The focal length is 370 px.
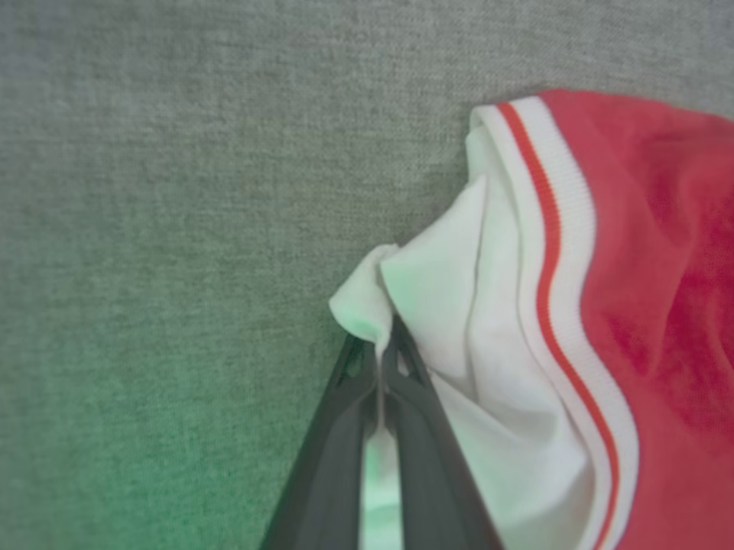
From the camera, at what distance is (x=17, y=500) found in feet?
0.253

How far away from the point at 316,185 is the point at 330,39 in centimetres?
3.1

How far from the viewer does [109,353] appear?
3.05 inches

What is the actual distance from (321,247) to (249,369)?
0.031 metres

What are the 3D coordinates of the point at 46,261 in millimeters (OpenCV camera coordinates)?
(-62, -3, 74)

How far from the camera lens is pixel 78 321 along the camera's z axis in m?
0.076

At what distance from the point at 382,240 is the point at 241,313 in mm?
35

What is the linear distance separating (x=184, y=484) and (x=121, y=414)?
0.021 meters

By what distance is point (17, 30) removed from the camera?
0.070 meters

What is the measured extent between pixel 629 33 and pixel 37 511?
0.612ft

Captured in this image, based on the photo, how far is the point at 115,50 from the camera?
73 mm

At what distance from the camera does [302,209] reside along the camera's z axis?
83 mm

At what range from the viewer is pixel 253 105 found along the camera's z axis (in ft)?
0.259

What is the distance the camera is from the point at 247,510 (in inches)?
3.44

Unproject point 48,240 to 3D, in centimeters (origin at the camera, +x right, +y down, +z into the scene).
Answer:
(-6.2, -0.7, 7.4)

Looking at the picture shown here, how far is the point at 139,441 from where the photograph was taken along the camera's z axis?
81 millimetres

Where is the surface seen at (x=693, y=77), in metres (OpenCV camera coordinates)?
(0.097, -0.059, 0.104)

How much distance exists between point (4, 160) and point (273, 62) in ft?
0.178
